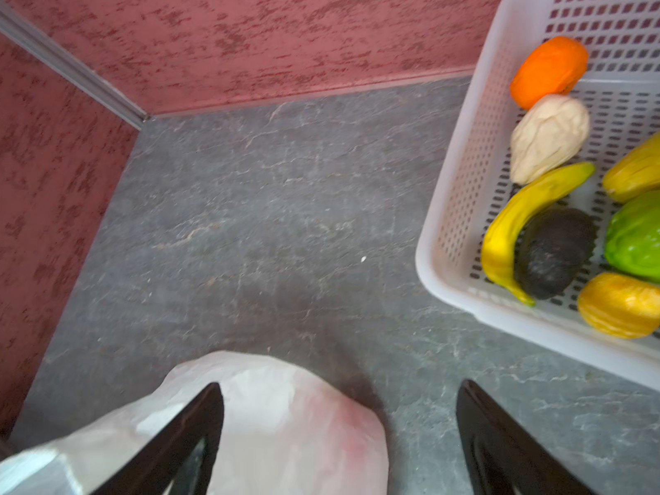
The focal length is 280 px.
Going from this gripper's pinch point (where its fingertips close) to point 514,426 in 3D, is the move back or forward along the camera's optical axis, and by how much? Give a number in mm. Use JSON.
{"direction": "back", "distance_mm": 23}

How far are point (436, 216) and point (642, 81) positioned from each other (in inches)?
11.75

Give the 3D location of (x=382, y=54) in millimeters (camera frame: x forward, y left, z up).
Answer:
(442, -86, 290)

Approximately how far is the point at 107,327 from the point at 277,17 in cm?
60.6

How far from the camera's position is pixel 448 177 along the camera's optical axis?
0.267m

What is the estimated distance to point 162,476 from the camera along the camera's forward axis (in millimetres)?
67

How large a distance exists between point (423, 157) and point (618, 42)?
227 mm

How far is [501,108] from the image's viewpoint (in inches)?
12.97

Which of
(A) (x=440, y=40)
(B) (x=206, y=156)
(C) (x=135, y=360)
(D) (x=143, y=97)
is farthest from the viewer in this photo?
(D) (x=143, y=97)

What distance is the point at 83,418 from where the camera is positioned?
50.5cm

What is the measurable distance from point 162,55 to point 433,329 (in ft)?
2.225

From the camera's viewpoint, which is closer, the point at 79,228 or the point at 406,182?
the point at 406,182

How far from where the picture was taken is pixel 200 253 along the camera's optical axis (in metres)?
0.516

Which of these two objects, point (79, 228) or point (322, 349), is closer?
point (322, 349)

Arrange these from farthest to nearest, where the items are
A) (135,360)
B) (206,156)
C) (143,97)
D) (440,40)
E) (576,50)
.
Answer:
(143,97) > (206,156) > (135,360) > (440,40) > (576,50)

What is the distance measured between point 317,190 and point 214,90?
0.373 metres

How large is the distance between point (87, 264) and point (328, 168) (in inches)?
23.57

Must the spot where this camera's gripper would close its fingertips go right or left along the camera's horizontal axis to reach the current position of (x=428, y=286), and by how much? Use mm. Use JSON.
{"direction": "right", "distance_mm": 86}

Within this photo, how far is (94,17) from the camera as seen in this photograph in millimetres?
507

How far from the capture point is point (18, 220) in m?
0.591

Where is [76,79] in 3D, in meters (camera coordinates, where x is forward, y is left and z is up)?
(0.643, 0.579, 0.359)

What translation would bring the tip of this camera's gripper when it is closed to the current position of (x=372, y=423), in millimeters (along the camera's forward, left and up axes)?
(206, -43, -128)

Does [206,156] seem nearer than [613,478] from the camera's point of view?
No

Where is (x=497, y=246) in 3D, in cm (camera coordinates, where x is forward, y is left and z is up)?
(29.9, -18.4, 0.1)

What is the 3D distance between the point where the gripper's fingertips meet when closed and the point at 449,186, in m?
0.230

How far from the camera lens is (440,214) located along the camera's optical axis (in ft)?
0.862

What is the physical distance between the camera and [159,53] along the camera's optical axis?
54.9 cm
